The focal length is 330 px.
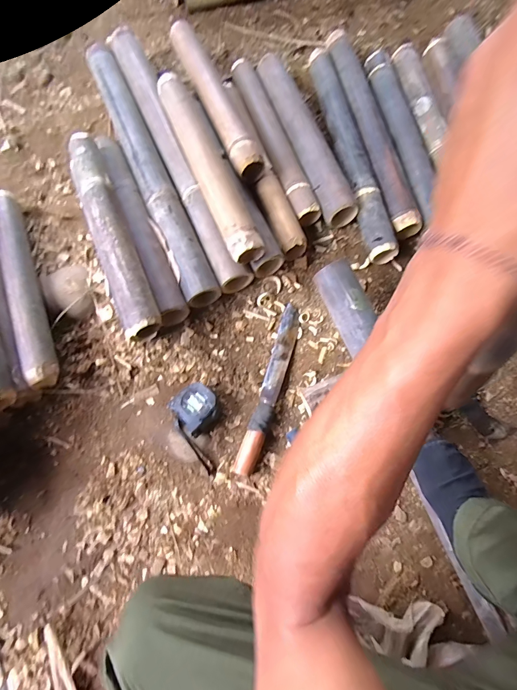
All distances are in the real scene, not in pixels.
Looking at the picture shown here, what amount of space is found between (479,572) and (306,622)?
364mm

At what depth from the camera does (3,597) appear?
21.83 inches

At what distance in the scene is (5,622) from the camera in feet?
1.798

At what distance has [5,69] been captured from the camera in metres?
0.866

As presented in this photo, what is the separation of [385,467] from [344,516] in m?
0.036

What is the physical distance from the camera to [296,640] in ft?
0.579

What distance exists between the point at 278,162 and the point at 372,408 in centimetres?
72.7

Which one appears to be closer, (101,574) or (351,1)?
(101,574)

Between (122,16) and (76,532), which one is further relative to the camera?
(122,16)

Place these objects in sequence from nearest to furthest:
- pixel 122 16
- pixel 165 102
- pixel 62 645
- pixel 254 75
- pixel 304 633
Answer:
pixel 304 633 → pixel 62 645 → pixel 165 102 → pixel 254 75 → pixel 122 16

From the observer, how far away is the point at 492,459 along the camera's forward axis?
0.611 meters

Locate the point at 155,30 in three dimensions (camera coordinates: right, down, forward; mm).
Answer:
(-290, -881, 917)

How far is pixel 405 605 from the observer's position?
55.2 cm

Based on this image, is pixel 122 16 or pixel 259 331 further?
pixel 122 16

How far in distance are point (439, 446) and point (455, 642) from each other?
0.336 metres

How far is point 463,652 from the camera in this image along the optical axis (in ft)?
1.724

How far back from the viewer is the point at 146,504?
609 millimetres

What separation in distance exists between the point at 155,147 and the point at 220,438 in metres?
0.658

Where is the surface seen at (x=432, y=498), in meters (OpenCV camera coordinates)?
(0.264, 0.232, 0.497)

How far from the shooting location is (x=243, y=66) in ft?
2.661

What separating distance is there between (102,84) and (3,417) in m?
0.782

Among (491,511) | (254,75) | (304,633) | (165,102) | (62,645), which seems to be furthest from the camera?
(254,75)

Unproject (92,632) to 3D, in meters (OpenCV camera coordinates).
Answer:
(-0.282, 0.488, 0.555)
